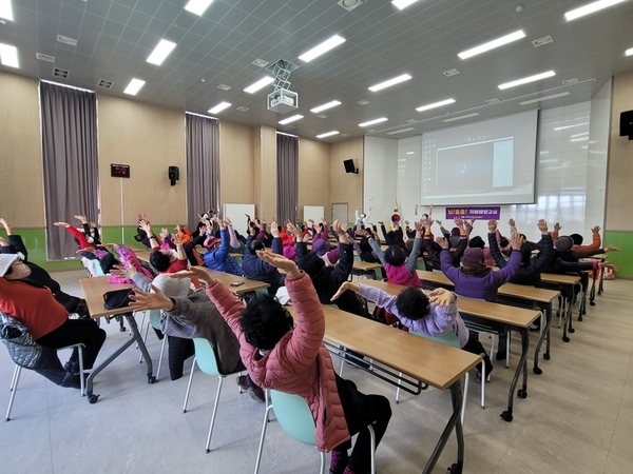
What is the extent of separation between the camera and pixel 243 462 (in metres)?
1.87

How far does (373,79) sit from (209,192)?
6.24 metres

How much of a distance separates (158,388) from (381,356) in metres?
2.10

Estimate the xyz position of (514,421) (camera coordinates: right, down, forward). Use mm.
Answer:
(1435, 1344, 2244)

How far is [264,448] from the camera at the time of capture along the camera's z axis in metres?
1.98

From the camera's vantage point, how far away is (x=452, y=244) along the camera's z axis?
19.4ft

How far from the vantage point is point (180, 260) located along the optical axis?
3.30m

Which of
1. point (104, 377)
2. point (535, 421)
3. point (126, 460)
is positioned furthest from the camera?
point (104, 377)

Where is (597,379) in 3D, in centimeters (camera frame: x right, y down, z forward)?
(257, 131, 283)

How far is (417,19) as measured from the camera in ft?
16.7

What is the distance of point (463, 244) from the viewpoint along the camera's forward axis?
477cm

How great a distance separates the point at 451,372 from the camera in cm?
153

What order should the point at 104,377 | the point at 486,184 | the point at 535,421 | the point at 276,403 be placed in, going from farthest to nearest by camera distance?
1. the point at 486,184
2. the point at 104,377
3. the point at 535,421
4. the point at 276,403

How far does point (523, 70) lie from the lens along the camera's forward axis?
6.73 m

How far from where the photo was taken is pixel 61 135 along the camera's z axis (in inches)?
307

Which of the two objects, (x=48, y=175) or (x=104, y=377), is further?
(x=48, y=175)

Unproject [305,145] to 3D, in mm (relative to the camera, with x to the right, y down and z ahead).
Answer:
(-465, -3831, 12984)

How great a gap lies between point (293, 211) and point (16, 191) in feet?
26.6

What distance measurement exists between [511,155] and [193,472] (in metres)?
10.9

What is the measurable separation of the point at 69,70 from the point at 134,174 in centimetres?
278

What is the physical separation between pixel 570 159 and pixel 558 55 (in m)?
3.80

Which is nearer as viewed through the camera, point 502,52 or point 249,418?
point 249,418

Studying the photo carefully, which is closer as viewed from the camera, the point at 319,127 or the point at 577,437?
the point at 577,437
